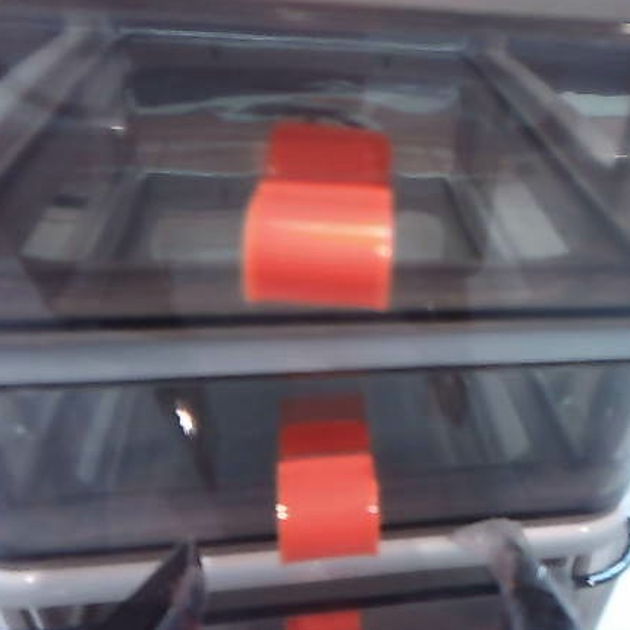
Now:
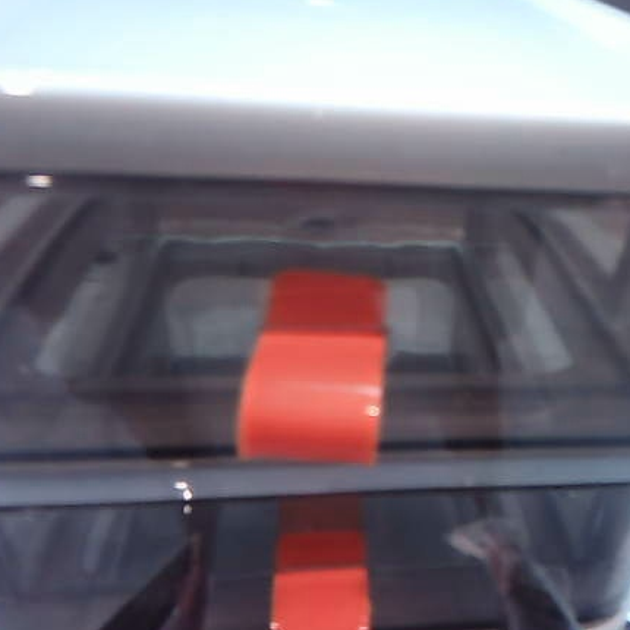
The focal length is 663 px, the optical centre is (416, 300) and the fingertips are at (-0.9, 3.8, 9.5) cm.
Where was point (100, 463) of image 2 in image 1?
[99, 336]
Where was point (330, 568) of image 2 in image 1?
[334, 455]
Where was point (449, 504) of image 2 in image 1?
[448, 394]
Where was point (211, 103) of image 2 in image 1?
out of view
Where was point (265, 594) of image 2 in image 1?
[269, 485]
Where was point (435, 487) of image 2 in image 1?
[438, 364]
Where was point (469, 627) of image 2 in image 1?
[468, 521]
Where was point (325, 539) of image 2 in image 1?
[327, 424]
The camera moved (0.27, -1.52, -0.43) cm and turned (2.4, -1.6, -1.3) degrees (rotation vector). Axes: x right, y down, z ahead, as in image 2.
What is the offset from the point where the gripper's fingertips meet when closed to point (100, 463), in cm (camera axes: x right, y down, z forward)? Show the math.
Same point in image 1: (99, 336)
Lens distortion: small
With the camera's turn undone = (99, 336) rotated by (-2.4, 1.6, 1.3) degrees = (120, 356)
Disparity in y = 356 - 463 = -107 px
Pixels from centre = 356 - 300 = 56 px
Depth = (focal length * move down - pixels from centre * move ahead) / disparity = (663 * (-1.52) - 56 * (-0.43)) / (-107) = (-1007.76 - (-24.08)) / (-107) = -983.68 / (-107) = 9.2 cm
Right of the camera = (x - centre x) * depth / focal length = (100 - 416) * 9.2 / 663 = -4.4 cm
Down from the camera = (y - centre y) * depth / focal length = (463 - 300) * 9.2 / 663 = 2.3 cm
Offset = (right, down, depth) - fingertips = (-4.4, 2.3, 9.2) - (-0.9, 3.8, 9.5) = (-3.5, -1.5, -0.3) cm
Would closing now pinch that exact spot? maybe
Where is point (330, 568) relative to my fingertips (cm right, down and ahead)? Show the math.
Same point in image 1: (334, 455)
Lens distortion: small
With the camera's turn undone = (334, 455) rotated by (-2.4, 1.6, 1.3) degrees = (348, 482)
Disparity in y = 482 - 568 = -86 px
Pixels from centre = 482 - 300 = 182 px
Depth = (focal length * move down - pixels from centre * move ahead) / disparity = (663 * (-1.52) - 182 * (-0.43)) / (-86) = (-1007.76 - (-78.26)) / (-86) = -929.5 / (-86) = 10.8 cm
Right of the camera = (x - centre x) * depth / focal length = (330 - 416) * 10.8 / 663 = -1.4 cm
Down from the camera = (y - centre y) * depth / focal length = (568 - 300) * 10.8 / 663 = 4.4 cm
Offset = (right, down, depth) - fingertips = (-1.4, 4.4, 10.8) - (-0.9, 3.8, 9.5) = (-0.5, 0.6, 1.3) cm
Would closing now pinch that exact spot? maybe
